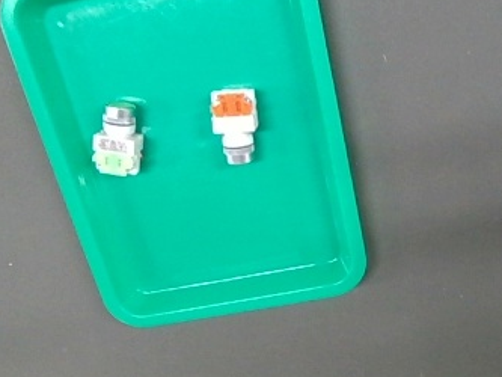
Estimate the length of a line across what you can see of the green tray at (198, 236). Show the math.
True size ≈ 26.0 cm
Edges: (53, 166), (335, 99)
Size in the image = sqrt((335 - 53)^2 + (166 - 99)^2) = 290 px
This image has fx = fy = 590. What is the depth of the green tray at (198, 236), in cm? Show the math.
Distance = focal length * true size / size in the image = 590 * 26.0 / 290 = 52.9 cm
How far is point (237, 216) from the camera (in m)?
0.568
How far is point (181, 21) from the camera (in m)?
0.504
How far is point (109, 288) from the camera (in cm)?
57.5
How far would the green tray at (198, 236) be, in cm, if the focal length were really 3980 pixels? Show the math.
Distance = focal length * true size / size in the image = 3980 * 26.0 / 290 = 356.8 cm
